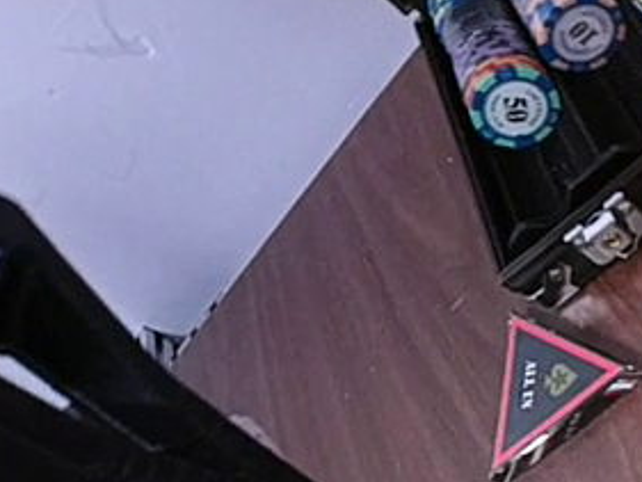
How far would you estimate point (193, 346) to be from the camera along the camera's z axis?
1.859 feet

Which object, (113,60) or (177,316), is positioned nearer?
(113,60)

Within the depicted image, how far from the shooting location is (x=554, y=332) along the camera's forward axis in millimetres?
279

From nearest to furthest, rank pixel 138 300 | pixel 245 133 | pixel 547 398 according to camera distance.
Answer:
pixel 547 398, pixel 245 133, pixel 138 300

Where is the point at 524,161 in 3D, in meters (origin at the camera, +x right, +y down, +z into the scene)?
(0.089, -0.035, 0.334)

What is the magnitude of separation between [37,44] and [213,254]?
21.5 cm

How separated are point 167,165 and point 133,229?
0.212 ft

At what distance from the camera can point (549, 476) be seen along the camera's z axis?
0.262 meters

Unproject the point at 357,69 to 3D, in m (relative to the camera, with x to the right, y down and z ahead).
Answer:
(0.026, -0.120, 0.534)

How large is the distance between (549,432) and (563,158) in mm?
120

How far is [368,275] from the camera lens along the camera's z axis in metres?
0.415

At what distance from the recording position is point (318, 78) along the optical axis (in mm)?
537

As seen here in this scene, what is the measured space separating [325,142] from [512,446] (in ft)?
1.096

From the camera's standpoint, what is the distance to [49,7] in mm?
496

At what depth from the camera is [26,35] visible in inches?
19.83

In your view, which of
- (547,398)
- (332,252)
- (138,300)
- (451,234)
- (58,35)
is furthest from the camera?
(138,300)

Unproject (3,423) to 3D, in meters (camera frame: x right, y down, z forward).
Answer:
(-0.036, 0.020, 0.080)

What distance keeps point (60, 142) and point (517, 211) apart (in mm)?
371

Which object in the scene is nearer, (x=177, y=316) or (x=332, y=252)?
(x=332, y=252)

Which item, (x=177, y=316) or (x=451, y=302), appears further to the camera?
(x=177, y=316)

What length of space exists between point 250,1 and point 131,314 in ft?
0.944

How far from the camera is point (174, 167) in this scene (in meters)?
0.571

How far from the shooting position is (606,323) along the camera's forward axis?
0.272m
